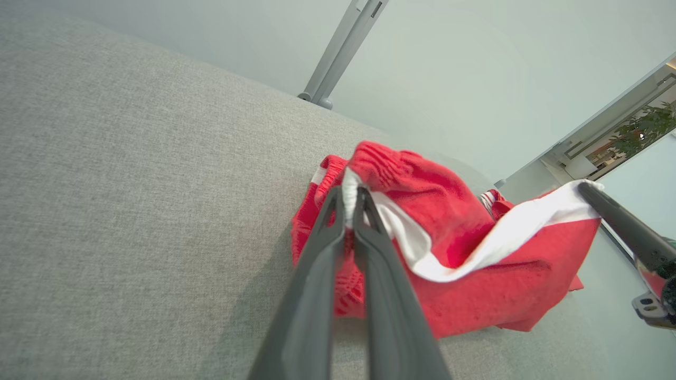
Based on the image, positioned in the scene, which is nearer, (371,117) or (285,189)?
(285,189)

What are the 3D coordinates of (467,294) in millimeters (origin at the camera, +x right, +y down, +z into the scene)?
(93, 81, 183)

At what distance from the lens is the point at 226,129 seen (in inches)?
9.35

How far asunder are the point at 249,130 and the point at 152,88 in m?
0.089

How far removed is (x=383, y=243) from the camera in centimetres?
7.7

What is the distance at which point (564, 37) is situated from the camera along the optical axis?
0.708 meters

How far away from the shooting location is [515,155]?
1096 mm

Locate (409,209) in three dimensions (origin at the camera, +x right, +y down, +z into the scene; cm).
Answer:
(3.0, 1.2, 10.8)

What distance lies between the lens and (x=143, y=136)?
7.34 inches

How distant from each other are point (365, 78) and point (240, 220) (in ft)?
1.982

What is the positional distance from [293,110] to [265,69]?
33.9 cm

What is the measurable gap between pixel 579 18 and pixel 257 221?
3.276ft

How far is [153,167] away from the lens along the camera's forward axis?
0.577 feet

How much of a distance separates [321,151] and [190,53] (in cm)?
45.3

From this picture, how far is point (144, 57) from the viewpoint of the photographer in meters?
0.252

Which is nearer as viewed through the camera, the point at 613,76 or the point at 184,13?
the point at 184,13

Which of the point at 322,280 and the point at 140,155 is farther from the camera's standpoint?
the point at 140,155

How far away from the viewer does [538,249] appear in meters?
0.190

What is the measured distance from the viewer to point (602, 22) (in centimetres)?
69.2

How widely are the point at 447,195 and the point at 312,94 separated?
0.633 meters

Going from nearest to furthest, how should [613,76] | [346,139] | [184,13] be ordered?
[346,139] → [184,13] → [613,76]

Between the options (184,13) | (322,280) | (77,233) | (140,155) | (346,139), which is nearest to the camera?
(322,280)

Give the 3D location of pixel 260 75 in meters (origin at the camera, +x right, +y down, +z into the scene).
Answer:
(-0.184, -0.255, 0.612)
